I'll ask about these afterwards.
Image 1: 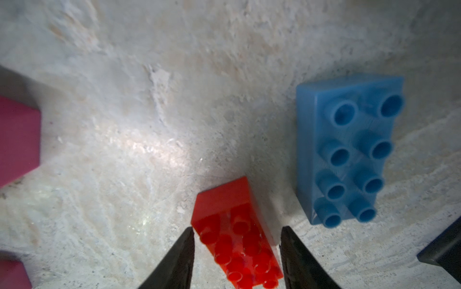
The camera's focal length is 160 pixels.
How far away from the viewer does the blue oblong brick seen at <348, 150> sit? 6.2 centimeters, roughly.
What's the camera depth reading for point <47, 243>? Somewhere near 10.7 centimeters.
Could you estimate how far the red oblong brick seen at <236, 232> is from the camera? The red oblong brick seen at <236, 232> sits about 7.7 centimeters away.
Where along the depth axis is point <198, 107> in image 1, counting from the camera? 7.5 centimeters.
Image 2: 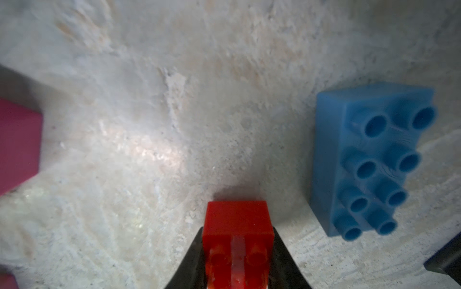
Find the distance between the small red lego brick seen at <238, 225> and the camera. 7.1 centimeters from the camera.
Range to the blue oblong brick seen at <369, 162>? I'd estimate 6.2 centimeters.
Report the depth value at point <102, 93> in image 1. Estimated at 7.1 centimeters.
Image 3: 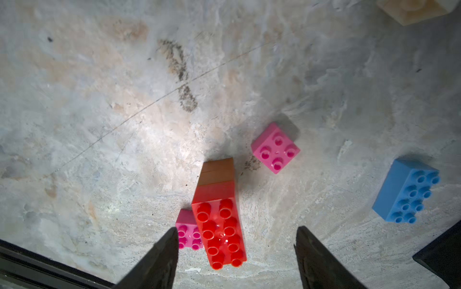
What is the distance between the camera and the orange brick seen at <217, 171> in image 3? The depth is 14.8 centimeters.
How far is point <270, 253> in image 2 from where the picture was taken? Somewhere near 7.0 centimeters.
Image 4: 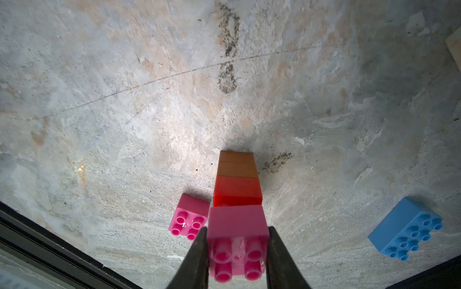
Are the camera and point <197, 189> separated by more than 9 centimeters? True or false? True.
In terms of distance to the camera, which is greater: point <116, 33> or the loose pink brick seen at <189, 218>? My answer is the loose pink brick seen at <189, 218>.
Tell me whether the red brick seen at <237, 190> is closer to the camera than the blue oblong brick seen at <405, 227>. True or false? True.
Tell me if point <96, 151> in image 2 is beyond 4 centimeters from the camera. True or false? True.
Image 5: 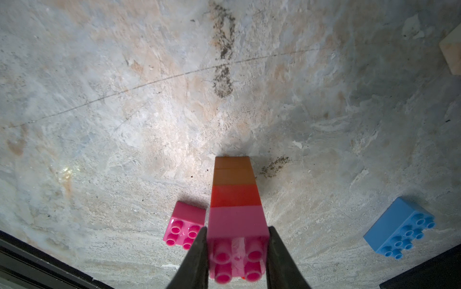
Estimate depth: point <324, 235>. Somewhere near 19.8 centimeters.
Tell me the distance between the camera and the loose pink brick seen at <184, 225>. 15.1 centimeters.
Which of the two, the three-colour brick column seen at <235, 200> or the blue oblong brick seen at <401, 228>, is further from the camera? The blue oblong brick, it's more distant.
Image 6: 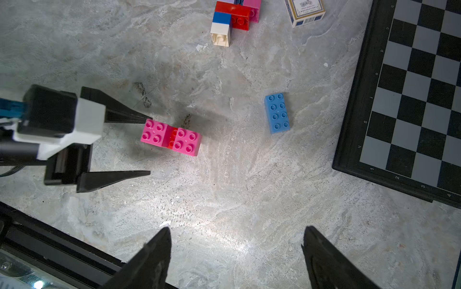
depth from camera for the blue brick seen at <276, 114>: It's roughly 28.1 centimeters from the lens.
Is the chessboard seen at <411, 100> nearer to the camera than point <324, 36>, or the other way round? The chessboard seen at <411, 100> is closer.
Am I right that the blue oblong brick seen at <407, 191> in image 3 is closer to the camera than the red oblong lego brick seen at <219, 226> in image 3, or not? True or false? False.
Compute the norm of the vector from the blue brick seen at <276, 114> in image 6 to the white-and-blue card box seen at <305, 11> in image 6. ~19.5 centimeters
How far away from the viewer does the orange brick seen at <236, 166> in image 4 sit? Close to 13.3 centimeters.
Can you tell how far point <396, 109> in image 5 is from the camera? Close to 14.4 centimeters.
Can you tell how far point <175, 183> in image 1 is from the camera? It's 9.1 centimeters away.
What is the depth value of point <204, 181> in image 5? Looks like 15.7 centimeters.
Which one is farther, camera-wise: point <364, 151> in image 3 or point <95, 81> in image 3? My answer is point <364, 151> in image 3.
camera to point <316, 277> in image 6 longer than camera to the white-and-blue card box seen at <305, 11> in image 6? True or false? False.
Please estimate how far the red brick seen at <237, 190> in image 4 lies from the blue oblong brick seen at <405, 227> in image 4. Looks like 19.6 centimeters.
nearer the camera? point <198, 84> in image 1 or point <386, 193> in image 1 Point <198, 84> in image 1 sits closer.
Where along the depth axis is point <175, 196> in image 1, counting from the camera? Maybe 9.4 centimeters.
